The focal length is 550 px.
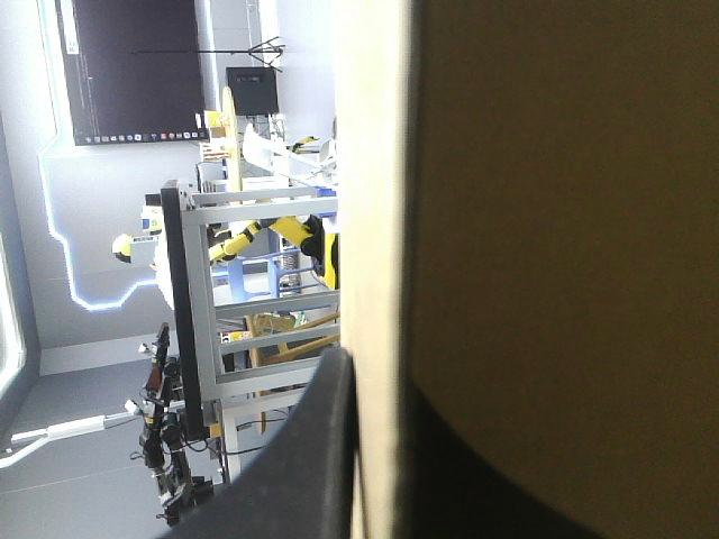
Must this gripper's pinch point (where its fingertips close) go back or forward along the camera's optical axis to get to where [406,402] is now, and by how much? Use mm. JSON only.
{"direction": "back", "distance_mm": 40}

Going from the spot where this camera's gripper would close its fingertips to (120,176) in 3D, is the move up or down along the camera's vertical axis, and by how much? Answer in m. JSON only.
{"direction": "up", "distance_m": 0.720}

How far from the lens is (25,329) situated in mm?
5737

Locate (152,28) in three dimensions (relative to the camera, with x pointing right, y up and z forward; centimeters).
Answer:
(-207.5, 219.0, 573.5)

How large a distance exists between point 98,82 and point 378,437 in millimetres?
6384

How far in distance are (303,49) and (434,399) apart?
5148mm

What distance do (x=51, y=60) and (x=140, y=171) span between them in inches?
52.93

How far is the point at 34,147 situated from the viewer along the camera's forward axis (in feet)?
18.68

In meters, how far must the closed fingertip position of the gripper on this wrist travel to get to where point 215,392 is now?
2.07

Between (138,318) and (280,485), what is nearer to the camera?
(280,485)

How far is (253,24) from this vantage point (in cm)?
593.0

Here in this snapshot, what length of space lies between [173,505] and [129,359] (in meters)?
4.12

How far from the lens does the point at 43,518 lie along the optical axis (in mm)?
4049

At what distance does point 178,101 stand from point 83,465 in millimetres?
3575

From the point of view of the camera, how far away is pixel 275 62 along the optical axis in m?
5.79

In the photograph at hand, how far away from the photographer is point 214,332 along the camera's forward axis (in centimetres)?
210.8

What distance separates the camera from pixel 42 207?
5781 millimetres

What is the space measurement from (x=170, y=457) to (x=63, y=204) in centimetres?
434.7

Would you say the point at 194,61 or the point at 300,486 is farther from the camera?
the point at 194,61

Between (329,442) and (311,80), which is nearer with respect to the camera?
(329,442)

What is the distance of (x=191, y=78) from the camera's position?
19.307 ft

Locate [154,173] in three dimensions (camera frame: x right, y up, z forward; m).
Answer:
(-2.139, 0.734, 5.951)

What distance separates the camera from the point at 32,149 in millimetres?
5689

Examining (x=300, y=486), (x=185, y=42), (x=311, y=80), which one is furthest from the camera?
(x=185, y=42)

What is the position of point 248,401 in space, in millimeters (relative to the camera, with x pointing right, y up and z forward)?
(-430, -647, 2258)

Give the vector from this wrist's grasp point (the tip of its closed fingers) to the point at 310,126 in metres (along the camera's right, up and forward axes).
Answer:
(-0.398, 1.064, 4.819)

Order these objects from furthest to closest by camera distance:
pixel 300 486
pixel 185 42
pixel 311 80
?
1. pixel 185 42
2. pixel 311 80
3. pixel 300 486
